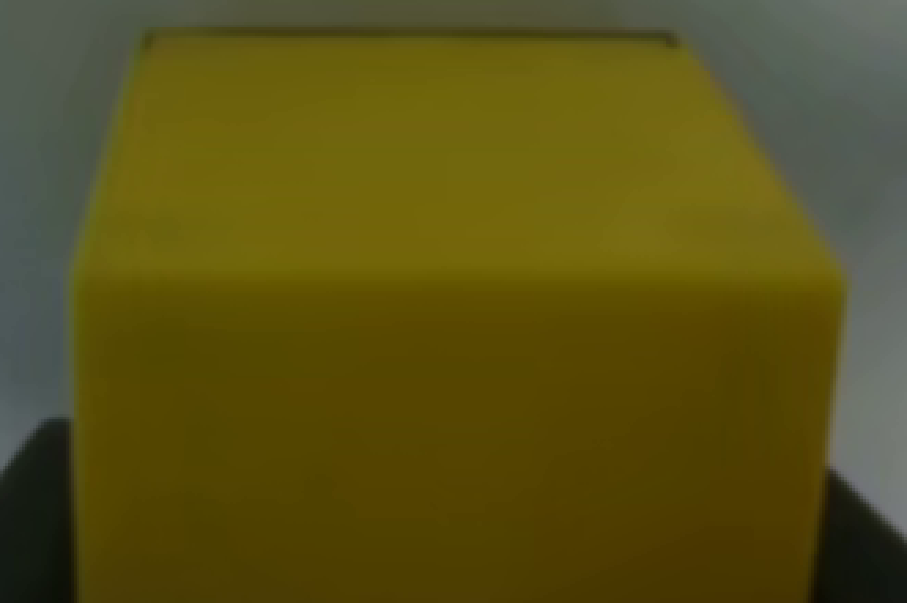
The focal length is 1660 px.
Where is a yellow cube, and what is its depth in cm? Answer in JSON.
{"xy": [448, 374], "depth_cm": 8.9}
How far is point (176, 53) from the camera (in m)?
0.126
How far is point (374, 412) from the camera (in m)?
0.089
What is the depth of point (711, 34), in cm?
13.9
